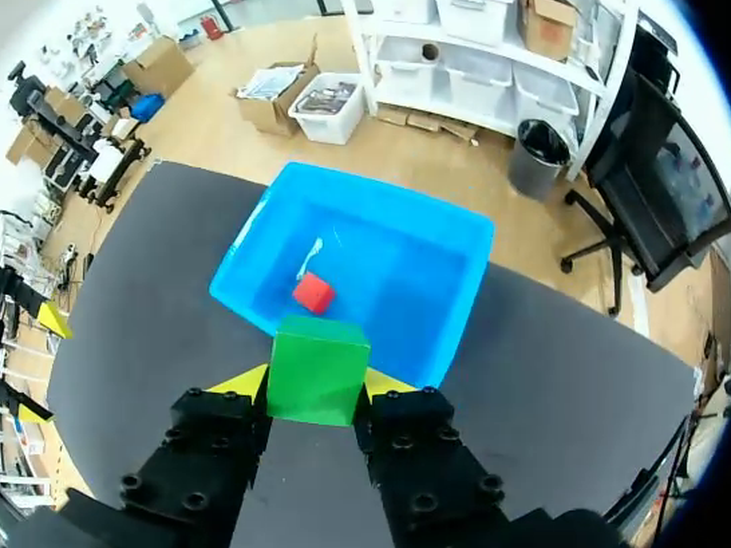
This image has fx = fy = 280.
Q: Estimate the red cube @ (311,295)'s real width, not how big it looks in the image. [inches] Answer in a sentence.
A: A gripper closing on the red cube @ (311,295) needs an opening of about 1.5 inches.
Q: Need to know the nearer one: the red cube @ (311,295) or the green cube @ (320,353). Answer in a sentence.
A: Of the red cube @ (311,295) and the green cube @ (320,353), the lower depth value goes to the green cube.
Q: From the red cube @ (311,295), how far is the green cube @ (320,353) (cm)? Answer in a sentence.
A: A straight line from the red cube @ (311,295) to the green cube @ (320,353) would be 18.1 centimeters long.
